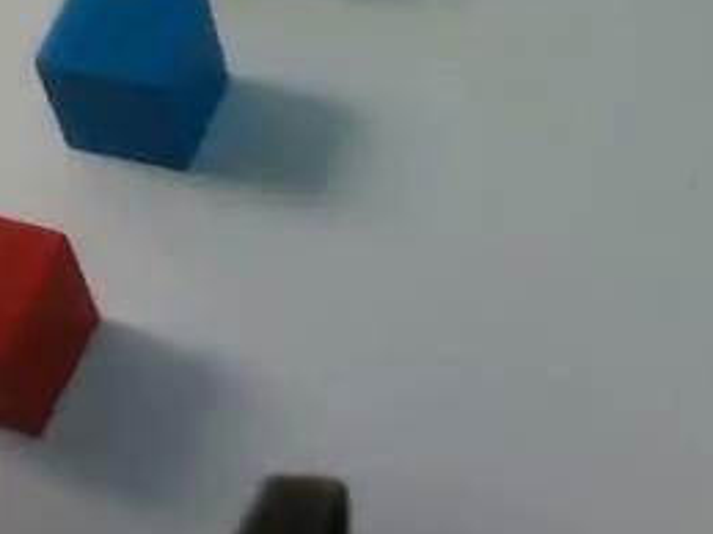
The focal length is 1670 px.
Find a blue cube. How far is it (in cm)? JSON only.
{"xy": [130, 67], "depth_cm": 58.8}
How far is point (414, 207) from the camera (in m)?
0.61
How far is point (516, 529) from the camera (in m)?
0.53
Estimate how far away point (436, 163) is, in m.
0.62
